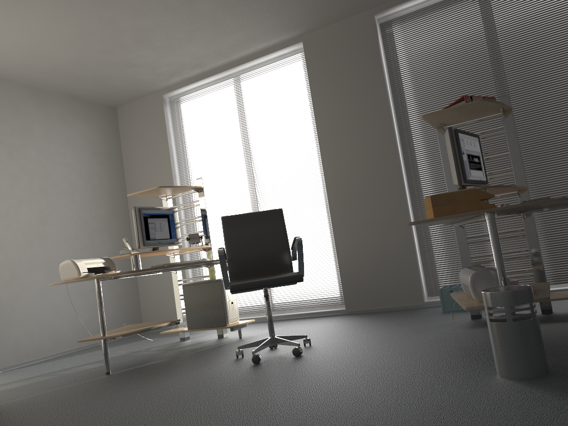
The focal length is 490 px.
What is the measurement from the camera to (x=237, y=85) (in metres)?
5.78

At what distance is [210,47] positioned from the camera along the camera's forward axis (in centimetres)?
525

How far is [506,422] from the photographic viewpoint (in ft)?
5.31

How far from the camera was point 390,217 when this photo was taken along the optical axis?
15.8ft

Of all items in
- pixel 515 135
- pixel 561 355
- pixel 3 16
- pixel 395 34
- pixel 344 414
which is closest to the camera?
pixel 344 414

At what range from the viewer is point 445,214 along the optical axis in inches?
97.4

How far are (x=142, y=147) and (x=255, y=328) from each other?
2861 mm

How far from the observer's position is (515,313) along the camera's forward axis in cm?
224

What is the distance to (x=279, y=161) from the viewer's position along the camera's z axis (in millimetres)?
5614

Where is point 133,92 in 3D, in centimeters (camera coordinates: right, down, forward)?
(-189, -151, 617)

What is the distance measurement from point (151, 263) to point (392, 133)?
3428mm

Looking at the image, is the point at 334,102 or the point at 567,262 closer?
the point at 567,262

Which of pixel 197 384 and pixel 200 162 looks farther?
pixel 200 162

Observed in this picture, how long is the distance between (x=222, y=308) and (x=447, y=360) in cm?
233

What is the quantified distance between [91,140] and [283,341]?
13.3ft

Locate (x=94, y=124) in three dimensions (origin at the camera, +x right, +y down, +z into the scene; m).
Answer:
(-2.39, -1.11, 6.20)

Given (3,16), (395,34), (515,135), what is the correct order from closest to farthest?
(515,135), (3,16), (395,34)

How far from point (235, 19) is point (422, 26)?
5.93ft

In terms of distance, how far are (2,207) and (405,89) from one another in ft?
13.7

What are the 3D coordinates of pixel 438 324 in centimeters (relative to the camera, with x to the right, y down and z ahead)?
(114, 82, 363)

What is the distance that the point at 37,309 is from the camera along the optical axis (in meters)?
5.10

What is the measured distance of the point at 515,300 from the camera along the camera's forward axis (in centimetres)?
206

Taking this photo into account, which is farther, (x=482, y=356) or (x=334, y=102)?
(x=334, y=102)
